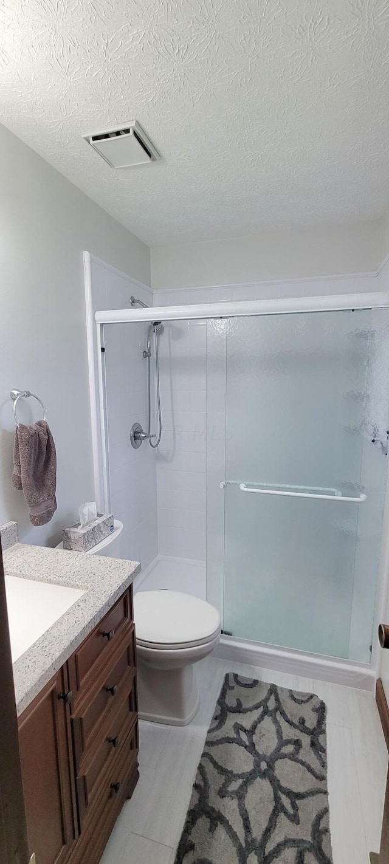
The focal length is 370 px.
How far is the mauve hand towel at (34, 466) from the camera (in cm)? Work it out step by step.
Edges: (34, 423), (34, 526)
Physical span ≈ 38.0 cm
Span in pixels = 526 − 423 = 103 px
Distance = focal length × physical span / span in pixels = 370 × 38.0 / 103 = 136.5 cm
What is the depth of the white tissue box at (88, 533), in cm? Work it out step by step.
Edges: (63, 546), (113, 522)
Physical span ≈ 23.5 cm
Span in pixels = √((113 − 63)² + (546 − 522)²) = 55 px
Distance = focal length × physical span / span in pixels = 370 × 23.5 / 55 = 158.1 cm
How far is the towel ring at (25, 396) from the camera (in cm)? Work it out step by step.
Edges: (17, 389), (17, 427)
Physical span ≈ 14.0 cm
Span in pixels = 427 − 389 = 38 px
Distance = focal length × physical span / span in pixels = 370 × 14.0 / 38 = 136.3 cm
